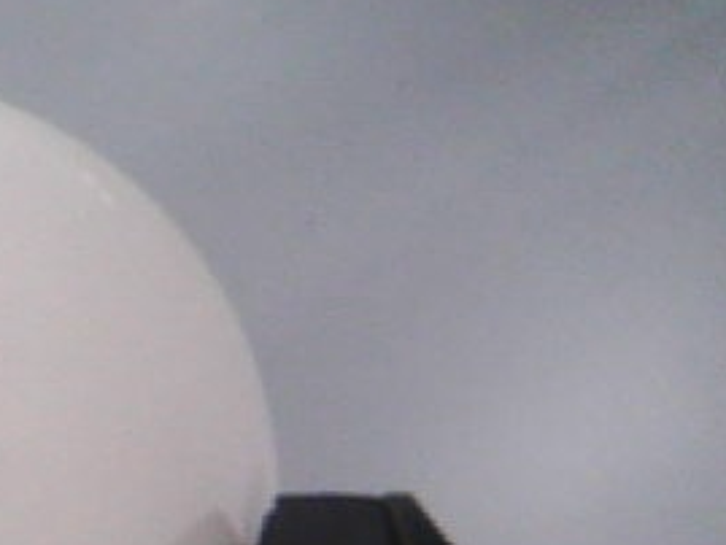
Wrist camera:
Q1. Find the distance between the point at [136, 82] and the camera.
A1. 146.8 centimetres

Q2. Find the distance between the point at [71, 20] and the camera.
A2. 153.3 centimetres

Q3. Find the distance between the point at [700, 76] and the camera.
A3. 138.5 centimetres

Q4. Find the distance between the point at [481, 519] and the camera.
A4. 115.7 centimetres

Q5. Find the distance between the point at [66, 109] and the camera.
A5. 146.0 centimetres

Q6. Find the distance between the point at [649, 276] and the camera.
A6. 126.8 centimetres

